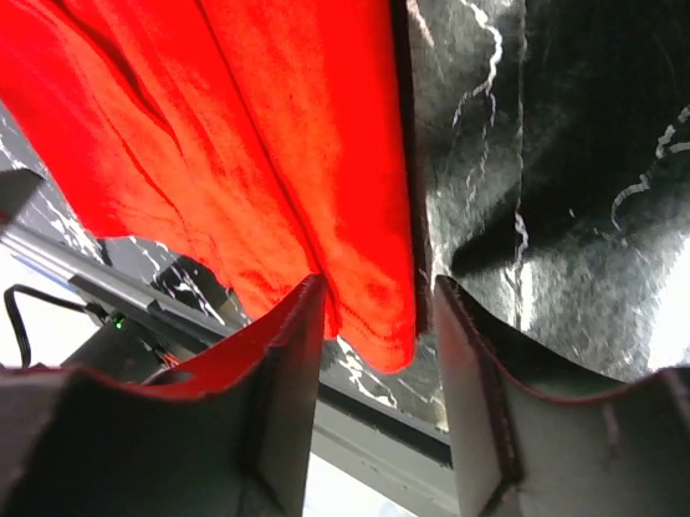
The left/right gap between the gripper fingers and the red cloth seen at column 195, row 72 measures 5.1 centimetres to the left.
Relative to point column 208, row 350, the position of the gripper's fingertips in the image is higher.
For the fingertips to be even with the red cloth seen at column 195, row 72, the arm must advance 4.0 centimetres.
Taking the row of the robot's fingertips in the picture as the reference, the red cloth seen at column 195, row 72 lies above it.
